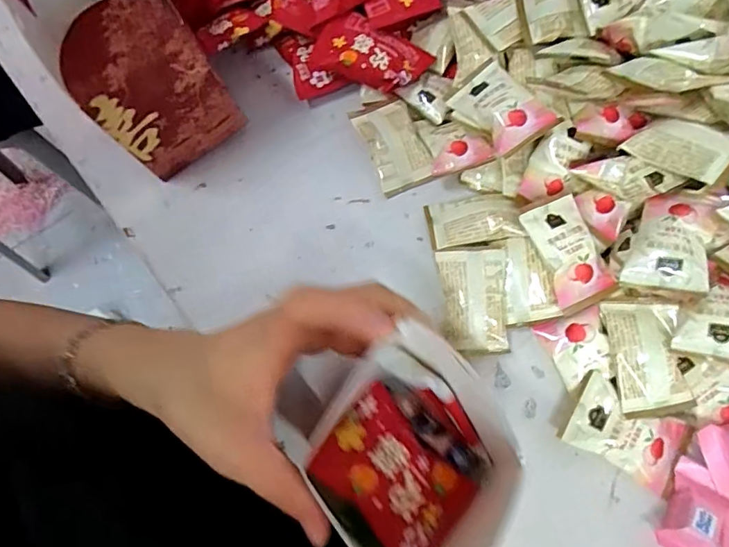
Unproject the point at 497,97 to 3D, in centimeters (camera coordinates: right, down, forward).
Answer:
(8.5, -11.2, 31.7)

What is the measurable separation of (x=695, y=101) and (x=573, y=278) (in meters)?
0.136

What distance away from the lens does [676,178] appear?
28.7 cm

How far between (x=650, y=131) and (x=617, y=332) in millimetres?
125

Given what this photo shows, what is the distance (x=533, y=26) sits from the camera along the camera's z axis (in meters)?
0.320

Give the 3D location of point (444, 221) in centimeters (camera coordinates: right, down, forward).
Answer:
(5.4, -3.5, 33.7)

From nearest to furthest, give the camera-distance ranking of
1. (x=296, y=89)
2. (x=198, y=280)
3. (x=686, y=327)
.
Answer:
(x=686, y=327) → (x=198, y=280) → (x=296, y=89)

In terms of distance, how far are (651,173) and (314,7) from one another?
263mm

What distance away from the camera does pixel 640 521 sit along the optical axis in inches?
10.66

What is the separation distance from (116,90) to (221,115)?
0.072 metres

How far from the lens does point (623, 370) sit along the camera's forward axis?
0.913 ft

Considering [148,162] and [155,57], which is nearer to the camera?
[155,57]

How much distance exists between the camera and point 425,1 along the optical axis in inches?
14.61

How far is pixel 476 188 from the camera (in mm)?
348

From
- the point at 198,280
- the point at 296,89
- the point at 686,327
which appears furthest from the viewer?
the point at 296,89

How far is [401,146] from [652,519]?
27.6 centimetres

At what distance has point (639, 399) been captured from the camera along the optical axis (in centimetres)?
27.4

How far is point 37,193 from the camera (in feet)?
4.134

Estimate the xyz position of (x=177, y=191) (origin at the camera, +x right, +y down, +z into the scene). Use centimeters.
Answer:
(-13.1, -5.9, 37.7)

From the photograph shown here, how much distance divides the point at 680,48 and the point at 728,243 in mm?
118

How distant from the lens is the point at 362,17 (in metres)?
0.377

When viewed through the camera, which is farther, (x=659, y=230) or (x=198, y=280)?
(x=198, y=280)
